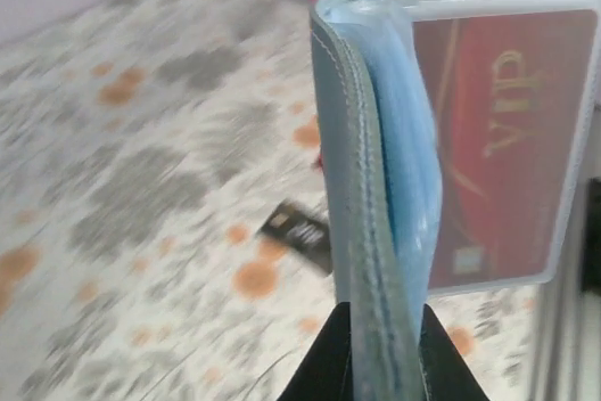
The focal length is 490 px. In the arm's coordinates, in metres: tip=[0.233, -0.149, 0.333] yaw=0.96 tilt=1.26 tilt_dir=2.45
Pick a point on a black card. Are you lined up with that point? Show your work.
Black card: pixel (290, 227)
Where the gripper would land, going straight down: below the image
Gap right in the image ~ -0.018 m
Gap up in the image ~ 0.277 m
Image right, in the arm's axes = (cos(yaw), sin(yaw)) = (cos(0.96), sin(0.96)) = (0.574, 0.819)
Image up, in the arm's axes = (-sin(yaw), cos(yaw)) = (-0.819, 0.574)
Move = gap right * image right + gap up * image up = -0.018 * (0.574, 0.819) + 0.277 * (-0.819, 0.574) = (-0.237, 0.144) m
Goal = tip + move = (0.233, -0.149) + (-0.237, 0.144) = (-0.004, -0.005) m
Distance to move = sqrt((-0.237)**2 + 0.144**2) = 0.277 m
Lined up (within 0.02 m)? 0.277 >= 0.02, so no
